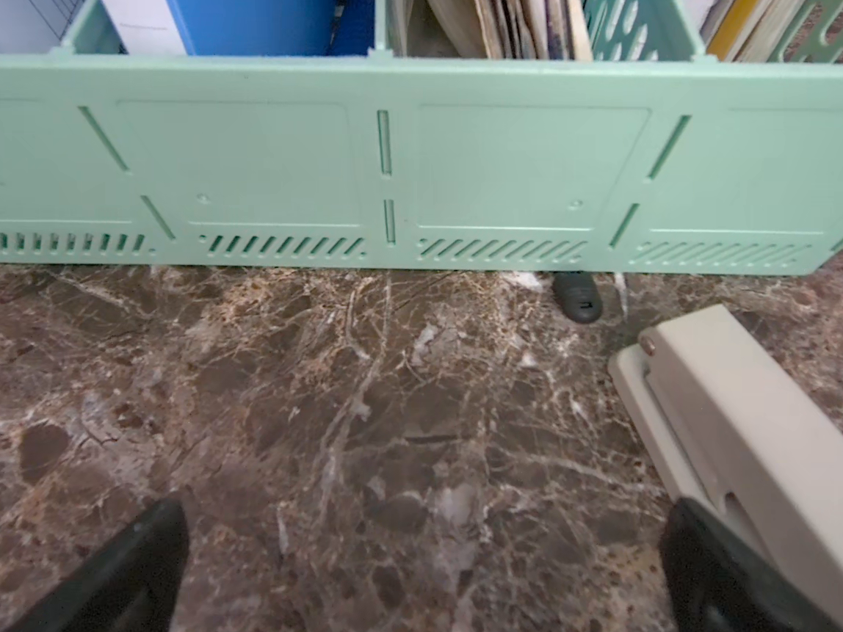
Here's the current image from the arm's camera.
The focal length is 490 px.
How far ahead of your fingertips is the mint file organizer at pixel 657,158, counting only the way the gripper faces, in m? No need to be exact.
0.07 m
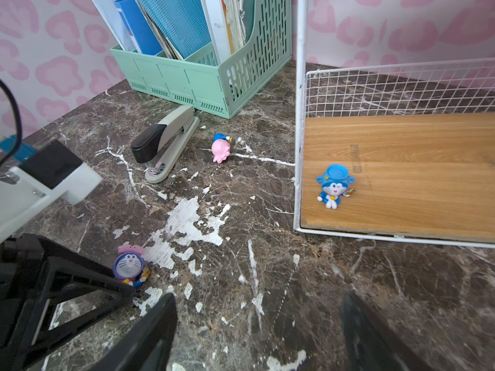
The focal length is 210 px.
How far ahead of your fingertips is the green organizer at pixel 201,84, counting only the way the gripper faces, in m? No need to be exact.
0.35 m
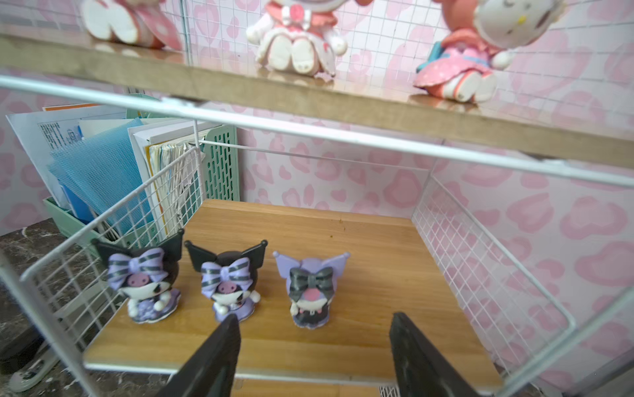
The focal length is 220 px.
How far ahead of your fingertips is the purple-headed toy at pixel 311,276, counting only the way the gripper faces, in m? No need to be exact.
0.05 m
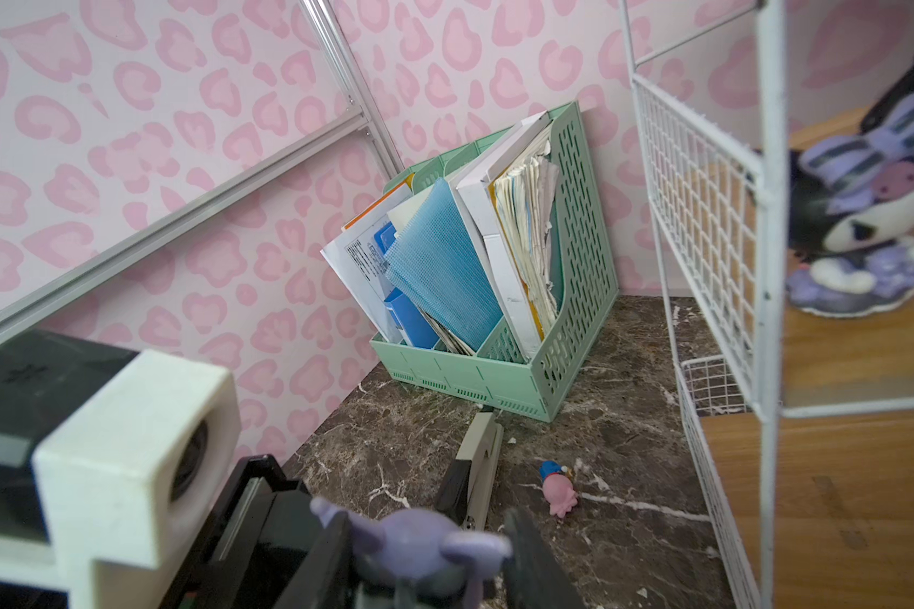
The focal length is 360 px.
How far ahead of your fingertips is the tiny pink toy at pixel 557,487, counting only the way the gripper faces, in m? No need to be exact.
0.19 m
